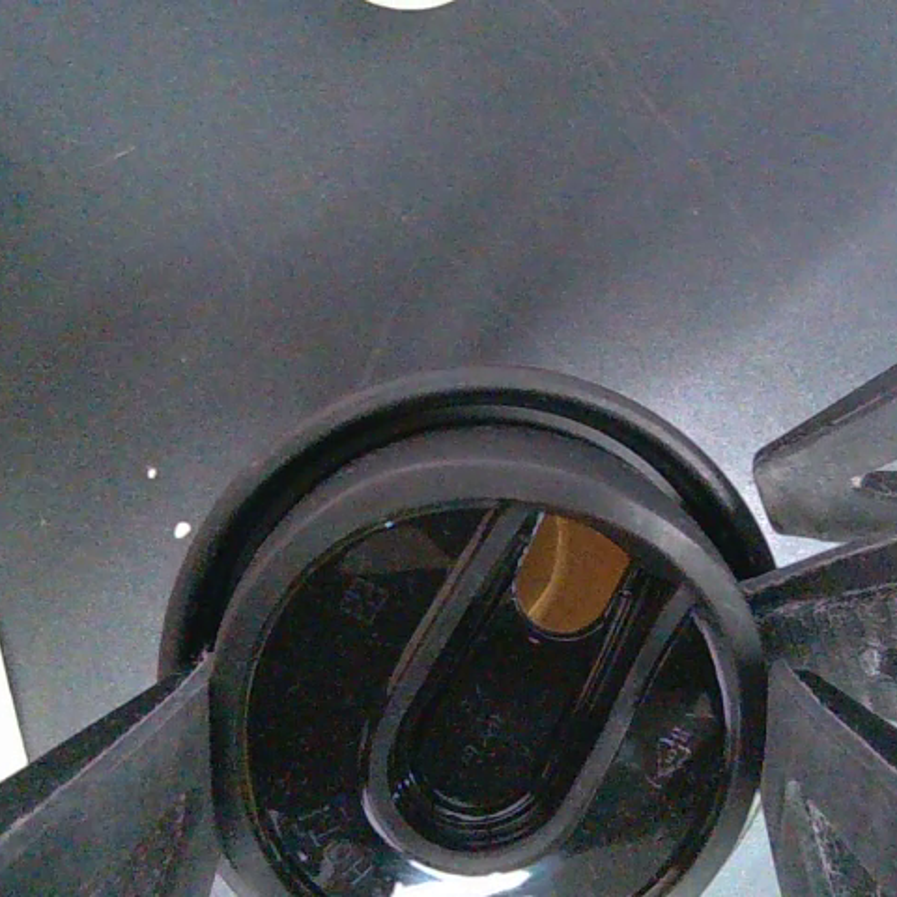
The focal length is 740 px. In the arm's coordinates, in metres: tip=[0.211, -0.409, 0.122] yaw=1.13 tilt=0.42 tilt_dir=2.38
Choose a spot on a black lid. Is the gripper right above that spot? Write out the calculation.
Black lid: at (483, 645)
Spot straight below the gripper: (498, 707)
Gap right in the picture ≈ -0.002 m
Gap up in the picture ≈ 0.010 m
Picture right, in the arm's axes = (cos(yaw), sin(yaw)) = (cos(1.13), sin(1.13)) = (0.427, 0.904)
Picture up, in the arm's axes = (-sin(yaw), cos(yaw)) = (-0.904, 0.427)
Move = gap right × picture right + gap up × picture up = -0.002 × (0.427, 0.904) + 0.010 × (-0.904, 0.427) = (-0.010, 0.002) m
New position = tip + move = (0.211, -0.409) + (-0.010, 0.002) = (0.201, -0.407) m
Length of the move = √((-0.010)² + 0.002²) = 0.010 m
Lined up (within 0.02 m)? 0.010 < 0.02, so yes
